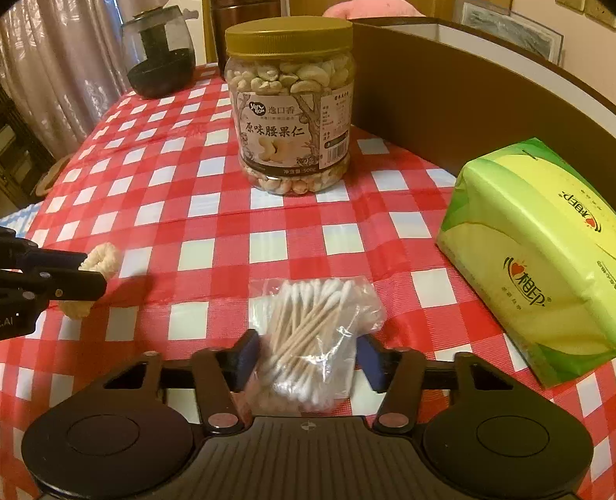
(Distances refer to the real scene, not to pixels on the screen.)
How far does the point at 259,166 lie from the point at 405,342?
0.554 ft

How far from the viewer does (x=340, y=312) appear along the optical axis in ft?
0.448

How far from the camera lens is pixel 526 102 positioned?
14.5cm

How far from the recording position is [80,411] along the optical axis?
45 mm

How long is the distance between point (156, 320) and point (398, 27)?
404 mm

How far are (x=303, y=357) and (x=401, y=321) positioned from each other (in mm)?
72

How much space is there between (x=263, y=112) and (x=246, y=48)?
4.8 centimetres

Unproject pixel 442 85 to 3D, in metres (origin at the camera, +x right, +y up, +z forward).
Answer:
(0.109, 0.136, 0.193)

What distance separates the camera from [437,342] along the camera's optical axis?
6.16 inches

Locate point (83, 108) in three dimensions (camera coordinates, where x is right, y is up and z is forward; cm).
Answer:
(-131.3, 86.5, 118.7)

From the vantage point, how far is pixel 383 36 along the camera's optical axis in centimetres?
19.7

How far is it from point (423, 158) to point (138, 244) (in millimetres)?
273

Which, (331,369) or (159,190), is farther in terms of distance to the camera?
(159,190)

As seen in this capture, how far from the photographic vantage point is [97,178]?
28.1 cm

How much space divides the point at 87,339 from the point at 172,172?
7.21 inches

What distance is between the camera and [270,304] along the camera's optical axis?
0.488 ft

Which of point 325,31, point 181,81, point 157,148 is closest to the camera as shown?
point 325,31

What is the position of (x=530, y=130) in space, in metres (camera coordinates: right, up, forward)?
(0.165, 0.092, 0.156)

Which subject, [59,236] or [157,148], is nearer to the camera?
[59,236]

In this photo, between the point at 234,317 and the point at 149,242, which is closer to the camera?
the point at 234,317

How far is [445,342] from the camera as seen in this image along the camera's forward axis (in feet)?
0.511

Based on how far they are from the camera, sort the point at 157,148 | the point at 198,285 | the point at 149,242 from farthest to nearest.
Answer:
1. the point at 157,148
2. the point at 149,242
3. the point at 198,285

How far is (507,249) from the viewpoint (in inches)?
5.05
